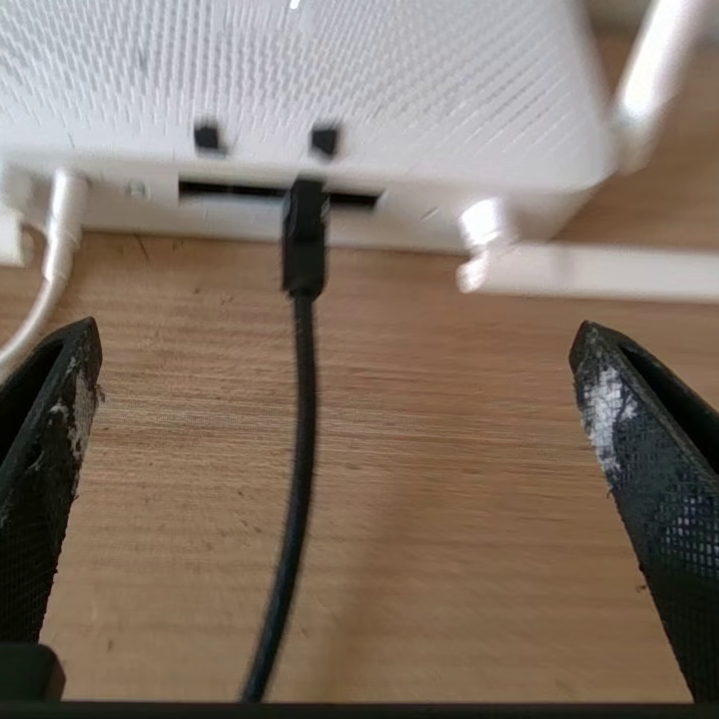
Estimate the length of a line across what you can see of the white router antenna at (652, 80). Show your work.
Physical size ≈ 1.6 cm
Edge pixels: (626, 71), (677, 90)
Size in the image = √((677 − 626)² + (90 − 71)²) = 54 px
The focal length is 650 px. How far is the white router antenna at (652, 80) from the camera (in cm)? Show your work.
Depth = focal length × physical size ÷ size in the image = 650 × 1.6 ÷ 54 = 19.3 cm
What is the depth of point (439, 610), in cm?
16.9
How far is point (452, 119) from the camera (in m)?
0.186
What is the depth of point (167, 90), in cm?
17.7
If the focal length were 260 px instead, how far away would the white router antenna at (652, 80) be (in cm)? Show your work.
Depth = focal length × physical size ÷ size in the image = 260 × 1.6 ÷ 54 = 7.7 cm
